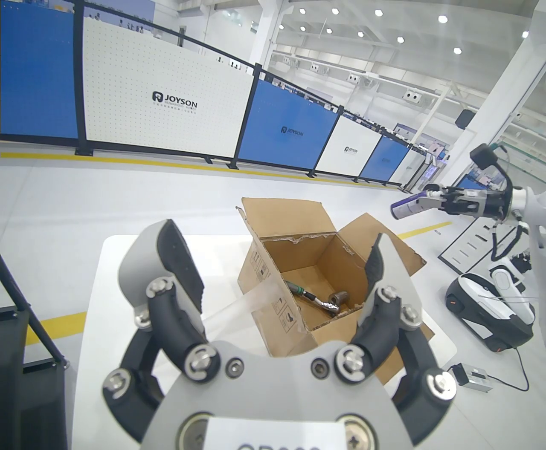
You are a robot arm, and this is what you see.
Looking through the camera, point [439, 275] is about 231.6 cm away.
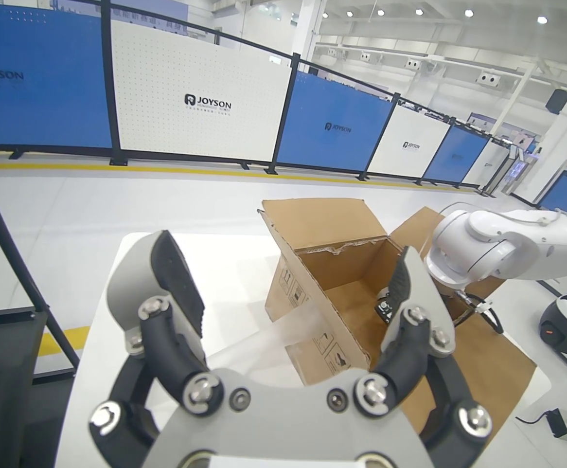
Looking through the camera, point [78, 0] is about 135.8 cm away.
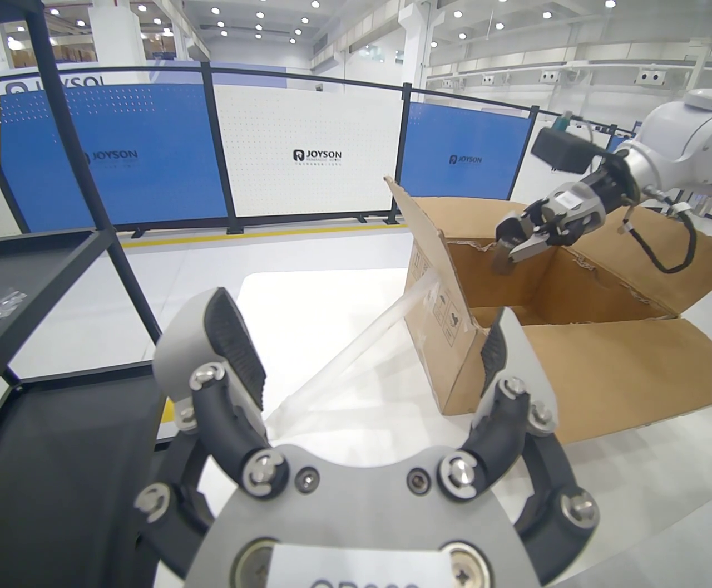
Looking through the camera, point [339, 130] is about 213.8 cm away.
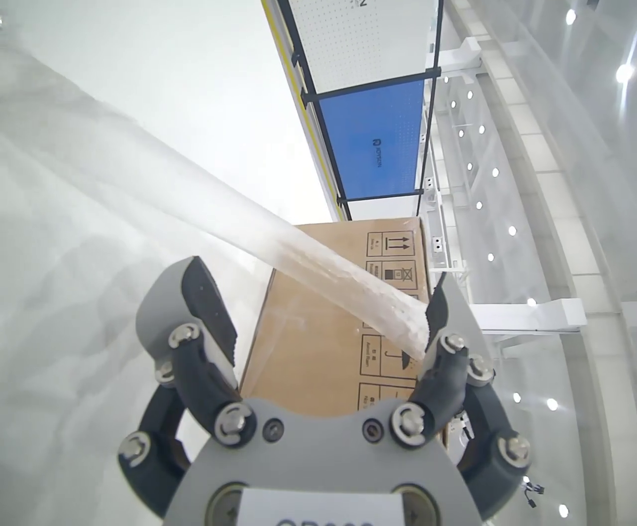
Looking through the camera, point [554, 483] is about 394.6 cm away.
